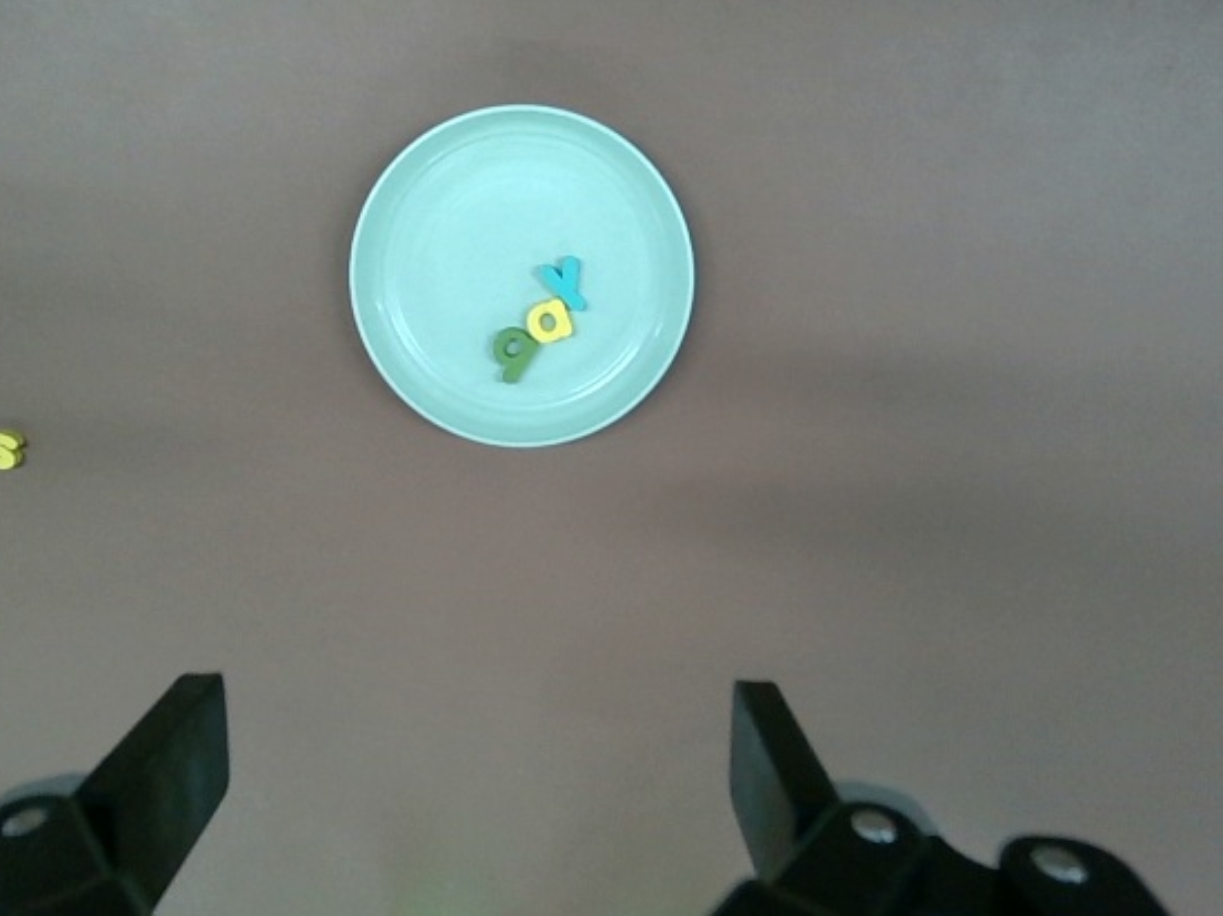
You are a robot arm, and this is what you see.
Operator: Does the mint green plate near (516,187) have a width larger than 5.1 inches? True or false?
Robot: True.
